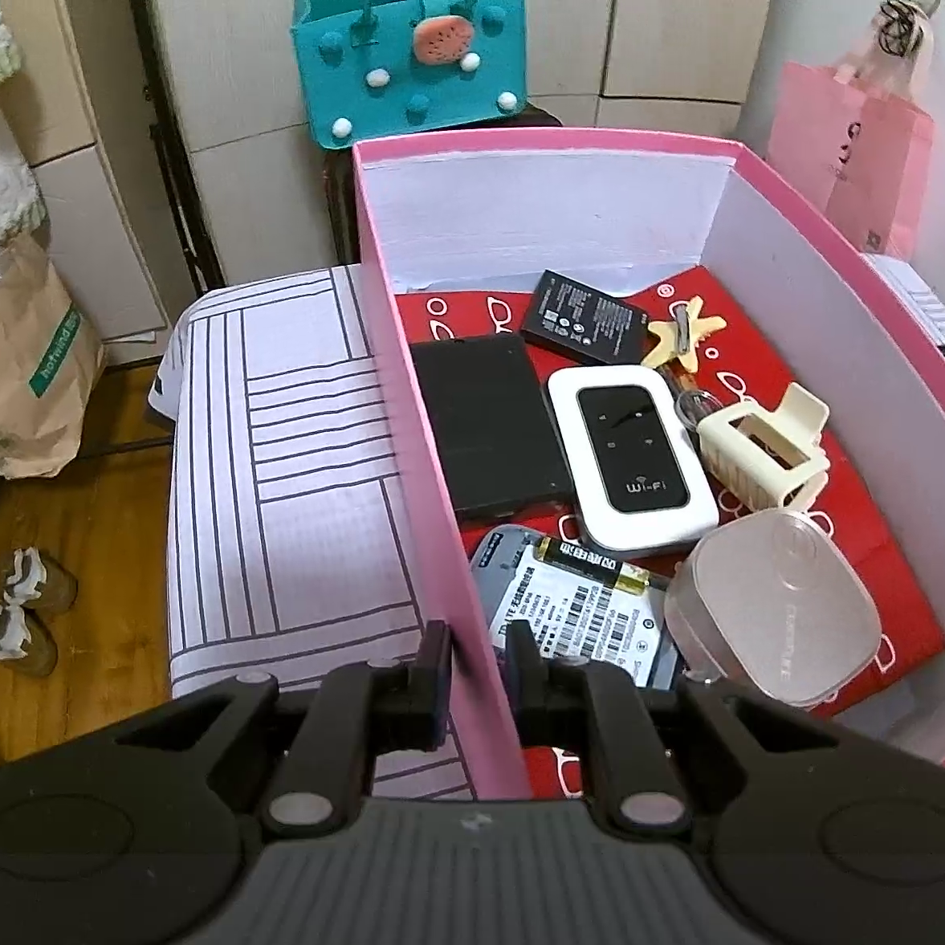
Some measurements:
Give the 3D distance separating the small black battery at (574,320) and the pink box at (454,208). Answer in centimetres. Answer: About 8.6 cm.
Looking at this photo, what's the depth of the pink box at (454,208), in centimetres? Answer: About 26.7 cm.
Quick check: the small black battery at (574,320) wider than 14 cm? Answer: No.
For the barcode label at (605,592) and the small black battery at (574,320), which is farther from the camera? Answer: The small black battery.
